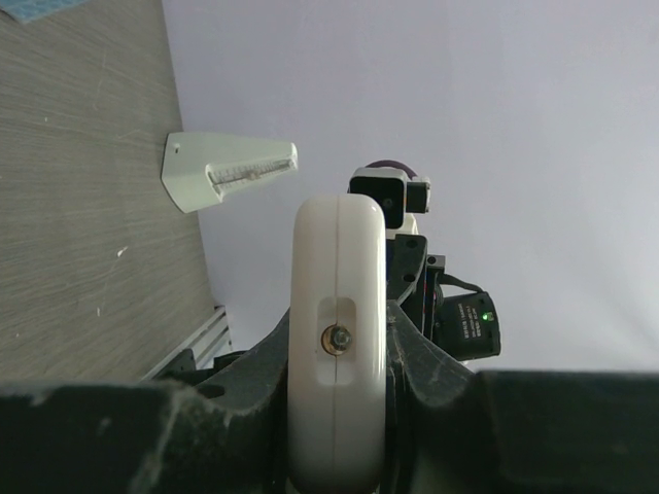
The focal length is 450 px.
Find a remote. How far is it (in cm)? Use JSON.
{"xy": [336, 268], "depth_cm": 7.8}
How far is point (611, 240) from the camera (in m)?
0.877
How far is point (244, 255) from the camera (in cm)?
85.3
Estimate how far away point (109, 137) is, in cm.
53.1
